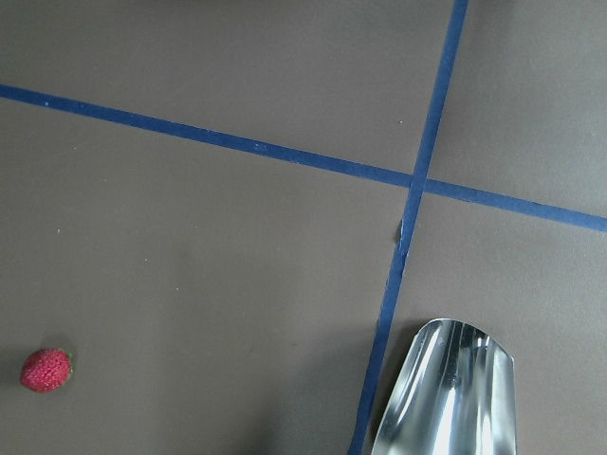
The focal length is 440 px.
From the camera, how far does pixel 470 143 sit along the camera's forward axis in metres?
0.321

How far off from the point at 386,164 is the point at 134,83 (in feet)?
0.652

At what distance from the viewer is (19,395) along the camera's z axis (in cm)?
33.8

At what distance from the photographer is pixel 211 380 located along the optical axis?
13.07 inches

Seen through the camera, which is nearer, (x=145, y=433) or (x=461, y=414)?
(x=461, y=414)

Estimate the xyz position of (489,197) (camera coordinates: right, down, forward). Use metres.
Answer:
(0.136, -0.021, 0.322)

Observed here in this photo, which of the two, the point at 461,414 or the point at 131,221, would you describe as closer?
the point at 461,414

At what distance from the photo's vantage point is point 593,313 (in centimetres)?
32.1

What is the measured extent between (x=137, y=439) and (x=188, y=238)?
0.159 meters

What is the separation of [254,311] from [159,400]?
3.94 inches

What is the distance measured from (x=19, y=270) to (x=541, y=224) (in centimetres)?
39.4

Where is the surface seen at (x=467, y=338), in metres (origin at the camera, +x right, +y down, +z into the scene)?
(0.116, 0.081, 0.314)

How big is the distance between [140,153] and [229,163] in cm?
6.8

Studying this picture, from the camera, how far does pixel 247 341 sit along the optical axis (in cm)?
33.0

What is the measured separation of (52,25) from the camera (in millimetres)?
332

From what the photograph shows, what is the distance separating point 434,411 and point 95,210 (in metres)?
0.289

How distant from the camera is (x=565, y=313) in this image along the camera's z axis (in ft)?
1.054

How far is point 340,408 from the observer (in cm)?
32.9

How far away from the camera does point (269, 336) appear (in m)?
0.330

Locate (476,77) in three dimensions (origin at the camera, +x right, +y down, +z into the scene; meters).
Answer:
(0.126, -0.109, 0.320)
